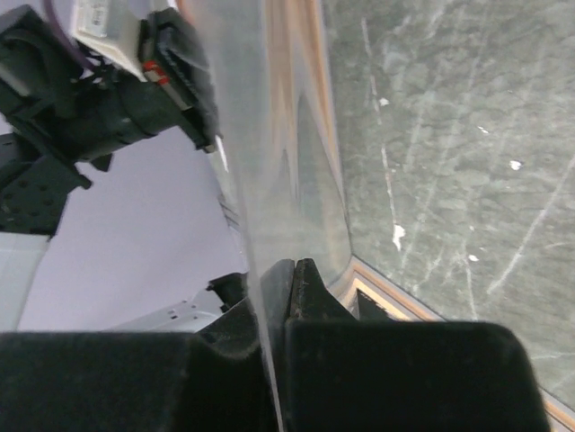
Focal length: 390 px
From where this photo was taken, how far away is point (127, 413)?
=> 1.2 in.
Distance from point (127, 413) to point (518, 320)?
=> 13.0 in.
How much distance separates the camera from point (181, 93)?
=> 12.0 in.
